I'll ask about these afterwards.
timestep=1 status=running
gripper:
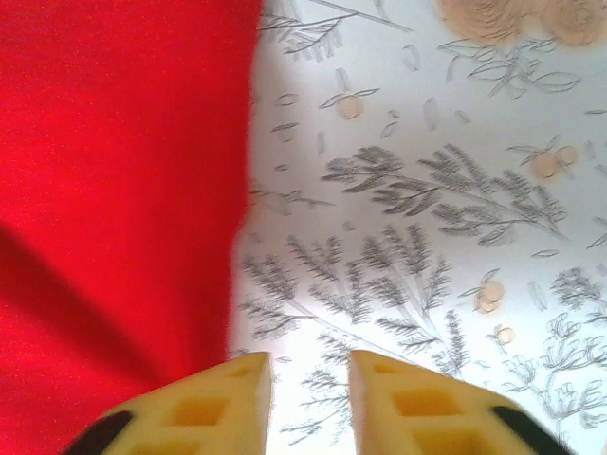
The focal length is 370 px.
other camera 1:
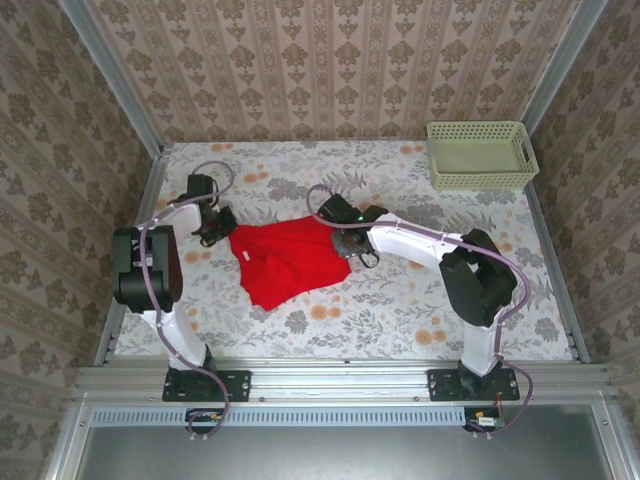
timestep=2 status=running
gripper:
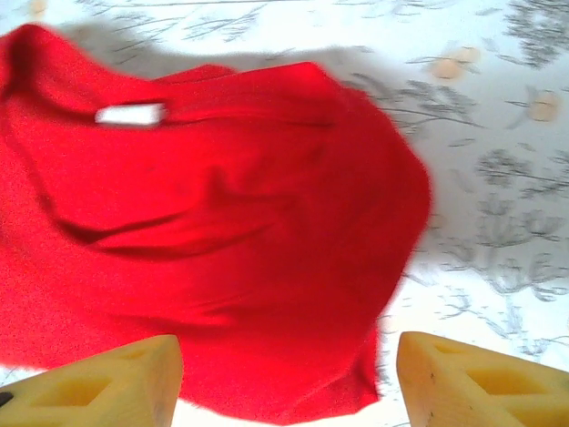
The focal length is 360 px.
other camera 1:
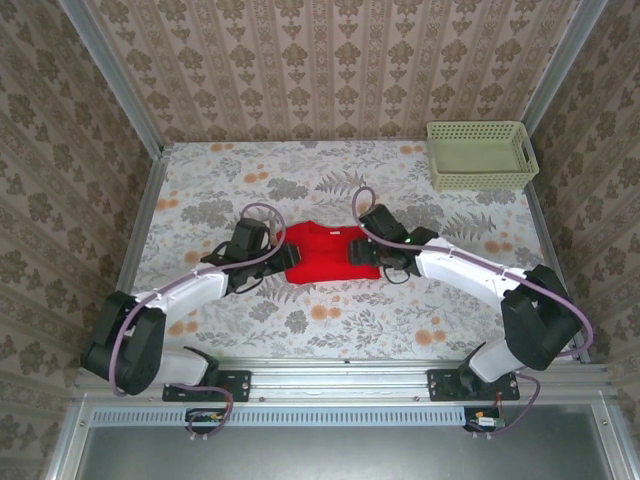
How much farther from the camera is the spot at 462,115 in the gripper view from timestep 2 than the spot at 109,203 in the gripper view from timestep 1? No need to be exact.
3 cm.
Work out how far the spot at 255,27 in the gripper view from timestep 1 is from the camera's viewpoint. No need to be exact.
About 15 cm.
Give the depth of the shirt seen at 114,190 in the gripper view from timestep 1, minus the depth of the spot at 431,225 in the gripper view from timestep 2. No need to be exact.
-3 cm.
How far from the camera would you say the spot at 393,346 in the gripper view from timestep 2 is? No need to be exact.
About 17 cm.
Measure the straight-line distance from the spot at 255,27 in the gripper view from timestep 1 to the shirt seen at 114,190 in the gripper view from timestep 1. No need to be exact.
About 8 cm.
